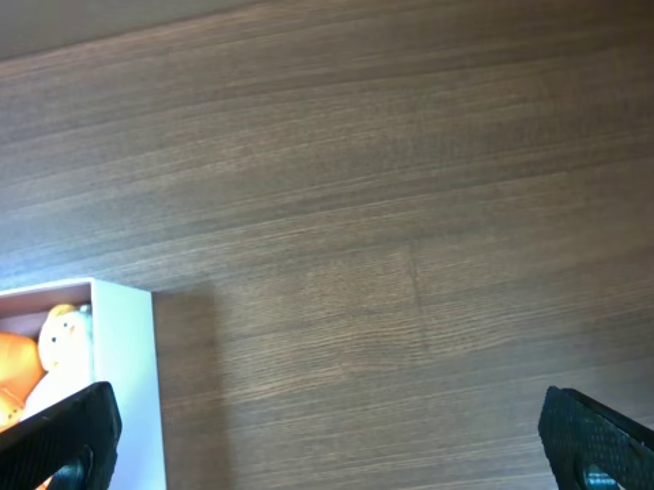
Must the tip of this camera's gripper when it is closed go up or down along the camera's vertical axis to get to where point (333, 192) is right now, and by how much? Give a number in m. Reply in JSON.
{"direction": "up", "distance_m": 0.083}

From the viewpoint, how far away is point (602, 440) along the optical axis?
0.074 m

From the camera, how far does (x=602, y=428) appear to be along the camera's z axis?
7.4 centimetres

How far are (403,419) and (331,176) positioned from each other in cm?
22.3

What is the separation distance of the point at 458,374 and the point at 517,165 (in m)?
0.199

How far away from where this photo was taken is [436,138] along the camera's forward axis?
417 millimetres

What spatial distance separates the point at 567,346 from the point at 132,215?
1.328ft

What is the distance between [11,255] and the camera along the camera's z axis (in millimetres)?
418

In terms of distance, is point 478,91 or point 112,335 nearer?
point 112,335

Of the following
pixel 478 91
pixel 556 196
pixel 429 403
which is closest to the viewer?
pixel 429 403

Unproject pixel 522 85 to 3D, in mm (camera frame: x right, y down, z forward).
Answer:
(191, -157, 424)

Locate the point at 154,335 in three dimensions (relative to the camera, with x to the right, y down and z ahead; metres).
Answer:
(-0.151, 0.079, 0.392)

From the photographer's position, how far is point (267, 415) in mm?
370

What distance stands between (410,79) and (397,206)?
13.2 cm

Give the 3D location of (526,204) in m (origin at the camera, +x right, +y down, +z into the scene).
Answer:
(0.182, -0.037, 0.396)

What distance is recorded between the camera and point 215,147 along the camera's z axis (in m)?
0.429

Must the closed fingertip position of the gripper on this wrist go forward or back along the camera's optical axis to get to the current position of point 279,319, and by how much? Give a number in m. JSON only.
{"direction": "forward", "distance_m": 0.293}

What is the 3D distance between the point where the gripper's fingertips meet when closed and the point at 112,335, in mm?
294

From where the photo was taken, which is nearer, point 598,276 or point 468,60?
point 598,276

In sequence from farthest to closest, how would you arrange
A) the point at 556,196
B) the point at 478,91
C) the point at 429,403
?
1. the point at 478,91
2. the point at 556,196
3. the point at 429,403

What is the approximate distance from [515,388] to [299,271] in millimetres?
208

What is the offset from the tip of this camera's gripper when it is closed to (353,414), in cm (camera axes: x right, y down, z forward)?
(2.0, 10.6, 27.1)

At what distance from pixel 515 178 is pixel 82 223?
0.407m

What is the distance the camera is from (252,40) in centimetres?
45.4

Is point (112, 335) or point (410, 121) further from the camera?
point (410, 121)

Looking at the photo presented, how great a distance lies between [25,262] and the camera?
416 mm

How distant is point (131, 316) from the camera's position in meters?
0.370
